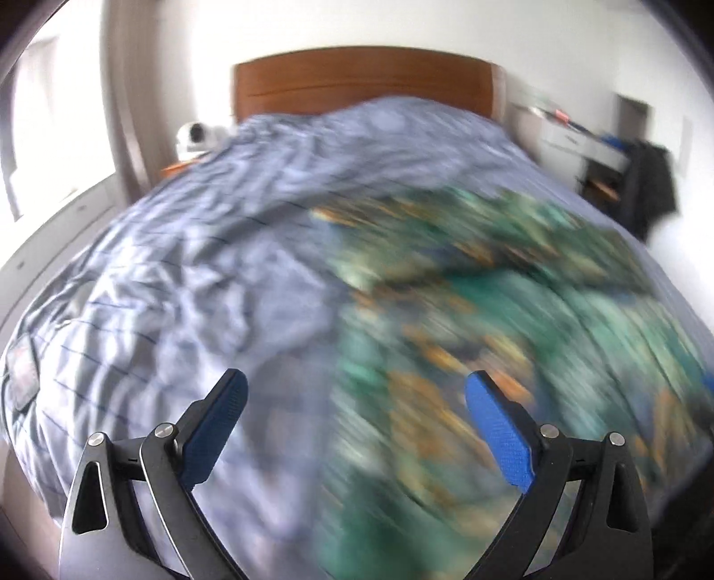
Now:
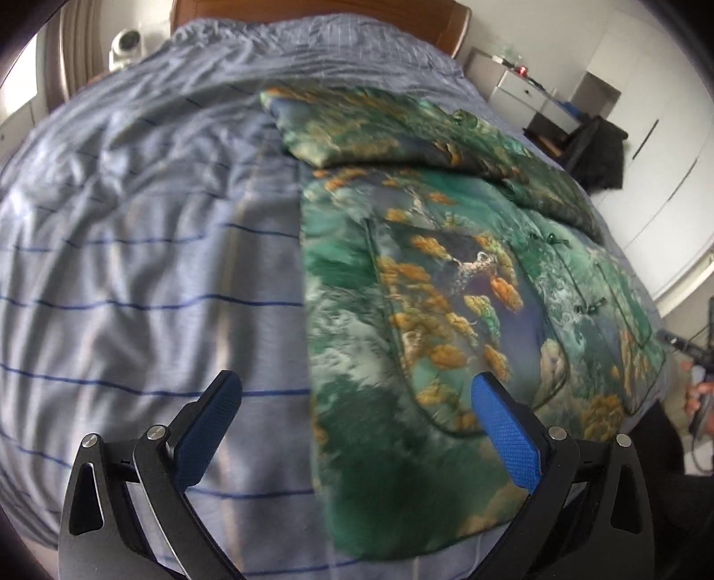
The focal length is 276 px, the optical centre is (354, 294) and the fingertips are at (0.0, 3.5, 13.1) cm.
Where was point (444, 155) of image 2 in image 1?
[471, 259]
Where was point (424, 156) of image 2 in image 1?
[452, 265]
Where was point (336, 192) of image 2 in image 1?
[370, 316]
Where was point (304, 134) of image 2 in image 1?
[347, 263]
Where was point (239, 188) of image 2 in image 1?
[295, 313]
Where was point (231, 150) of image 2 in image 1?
[290, 272]
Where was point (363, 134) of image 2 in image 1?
[398, 254]
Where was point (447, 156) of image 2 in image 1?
[473, 258]
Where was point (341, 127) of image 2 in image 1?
[379, 248]
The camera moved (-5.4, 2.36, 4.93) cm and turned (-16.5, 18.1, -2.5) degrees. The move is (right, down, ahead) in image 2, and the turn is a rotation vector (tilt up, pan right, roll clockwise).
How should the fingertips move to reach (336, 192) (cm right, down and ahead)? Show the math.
In image 1: (370, 316)
Lens distortion: small
Without the rotation = (370, 316) rotated by (16.5, -18.1, 2.5) degrees = (281, 233)
Shift in x = 281 − 336 = -55 px
Pixels from centre = 281 − 354 = -73 px
Depth = (focal length × move right − pixels from centre × move ahead) ÷ shift = (276 × (-5.4) − (-73) × 4.93) ÷ (-55) = (-1490.4 − (-359.89)) ÷ (-55) = -1130.51 ÷ (-55) = 20.6 cm
Right of the camera ≈ -1.5 cm
Down from the camera ≈ -8.0 cm
From the fingertips = (right, down, depth) − fingertips = (-1.5, -8.0, 20.6) − (0.0, 3.5, 13.1) = (-1.5, -11.5, 7.5) cm
Between the fingers? no
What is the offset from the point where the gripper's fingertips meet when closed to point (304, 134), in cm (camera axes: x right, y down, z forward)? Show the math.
In image 1: (347, 263)
Lens distortion: too large to triangulate
Depth by eye ≈ 22.9 cm
Right of the camera ≈ -4.8 cm
Down from the camera ≈ -15.3 cm
From the fingertips = (right, down, depth) − fingertips = (-4.8, -15.3, 22.9) − (0.0, 3.5, 13.1) = (-4.8, -18.8, 9.8) cm
Between the fingers? no
